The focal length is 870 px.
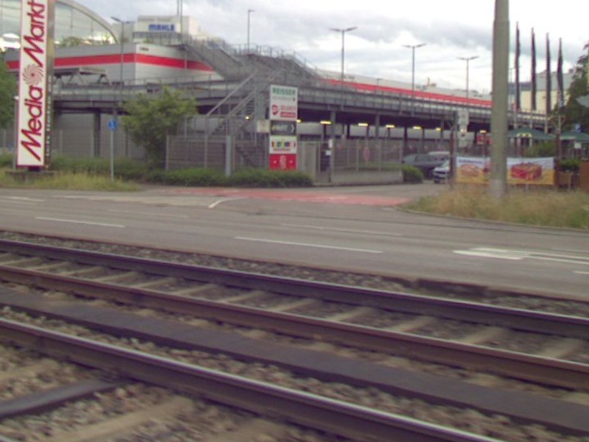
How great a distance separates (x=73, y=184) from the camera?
36907 mm

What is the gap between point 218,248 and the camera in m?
12.9

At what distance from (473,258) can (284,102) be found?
29.9 m

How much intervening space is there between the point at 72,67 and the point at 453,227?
213ft

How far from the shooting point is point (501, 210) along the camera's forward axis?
2160cm

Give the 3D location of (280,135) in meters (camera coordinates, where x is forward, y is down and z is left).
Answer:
(41.65, -4.00, 0.71)

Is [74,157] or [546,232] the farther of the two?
[74,157]

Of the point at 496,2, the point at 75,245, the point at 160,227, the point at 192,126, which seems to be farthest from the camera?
the point at 192,126

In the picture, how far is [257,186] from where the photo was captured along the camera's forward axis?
1547 inches

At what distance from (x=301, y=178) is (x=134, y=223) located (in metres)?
23.6

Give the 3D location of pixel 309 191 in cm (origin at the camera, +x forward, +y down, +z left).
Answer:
(3874, -131, -64)

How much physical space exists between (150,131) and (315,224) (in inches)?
923

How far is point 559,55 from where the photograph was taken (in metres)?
48.8

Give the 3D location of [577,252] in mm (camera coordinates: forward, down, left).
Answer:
(14480, 463, -4604)

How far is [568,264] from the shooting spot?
1239cm

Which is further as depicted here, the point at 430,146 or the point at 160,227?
the point at 430,146

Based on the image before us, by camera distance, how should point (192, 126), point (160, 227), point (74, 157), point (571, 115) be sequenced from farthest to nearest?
point (571, 115), point (74, 157), point (192, 126), point (160, 227)

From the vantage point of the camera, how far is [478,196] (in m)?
23.5

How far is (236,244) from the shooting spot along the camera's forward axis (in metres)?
14.0

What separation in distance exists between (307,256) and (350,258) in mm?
624

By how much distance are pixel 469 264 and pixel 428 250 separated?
221 cm

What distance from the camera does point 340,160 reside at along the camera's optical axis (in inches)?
1777

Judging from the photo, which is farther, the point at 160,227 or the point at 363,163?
the point at 363,163
